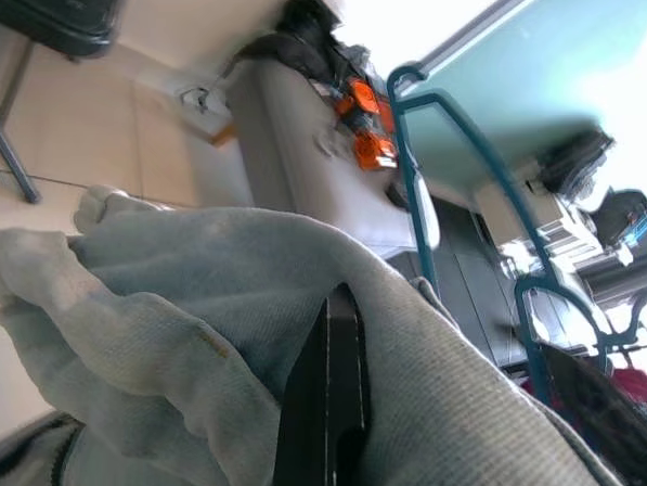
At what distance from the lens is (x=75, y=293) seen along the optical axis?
0.133m

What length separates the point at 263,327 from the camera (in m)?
0.113

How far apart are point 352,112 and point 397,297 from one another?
106.5 cm

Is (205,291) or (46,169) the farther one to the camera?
(46,169)

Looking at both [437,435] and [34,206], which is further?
[34,206]

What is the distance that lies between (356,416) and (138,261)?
11.5cm

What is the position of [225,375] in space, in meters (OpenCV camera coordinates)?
(-0.023, 0.032, 0.106)

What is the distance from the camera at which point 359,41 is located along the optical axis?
1.188 metres

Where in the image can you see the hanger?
[409,180]

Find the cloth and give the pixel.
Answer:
(179, 303)

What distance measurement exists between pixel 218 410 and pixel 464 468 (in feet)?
0.194

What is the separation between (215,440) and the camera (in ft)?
0.333

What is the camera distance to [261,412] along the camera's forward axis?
10.2 centimetres

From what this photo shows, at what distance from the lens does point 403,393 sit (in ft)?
0.250

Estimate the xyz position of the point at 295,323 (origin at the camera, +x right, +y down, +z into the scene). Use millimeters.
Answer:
(-7, 21, 113)

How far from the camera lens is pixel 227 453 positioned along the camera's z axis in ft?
0.327

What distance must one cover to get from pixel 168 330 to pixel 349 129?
3.469ft

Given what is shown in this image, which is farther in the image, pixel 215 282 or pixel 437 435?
pixel 215 282

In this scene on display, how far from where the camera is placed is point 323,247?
12.2 cm
